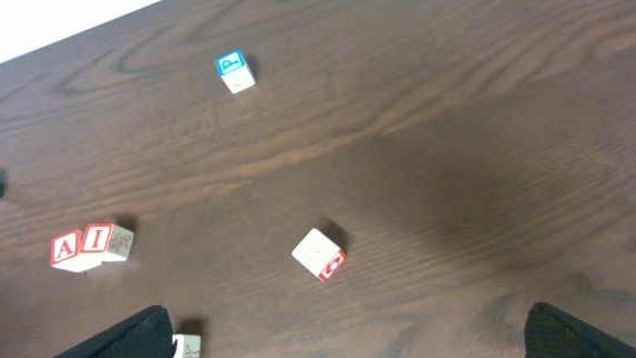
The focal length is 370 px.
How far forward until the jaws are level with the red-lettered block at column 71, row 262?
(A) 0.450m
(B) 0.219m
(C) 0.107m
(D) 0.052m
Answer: B
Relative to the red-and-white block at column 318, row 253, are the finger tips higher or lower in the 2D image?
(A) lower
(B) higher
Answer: A
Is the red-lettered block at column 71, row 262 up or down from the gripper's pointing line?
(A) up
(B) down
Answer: B
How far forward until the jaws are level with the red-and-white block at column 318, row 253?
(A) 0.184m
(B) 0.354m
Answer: A
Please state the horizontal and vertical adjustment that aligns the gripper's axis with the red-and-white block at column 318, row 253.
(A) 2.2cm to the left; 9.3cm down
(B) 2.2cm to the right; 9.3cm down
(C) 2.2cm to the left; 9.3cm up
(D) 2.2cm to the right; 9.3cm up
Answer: A
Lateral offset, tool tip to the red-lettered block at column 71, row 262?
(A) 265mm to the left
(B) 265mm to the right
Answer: A
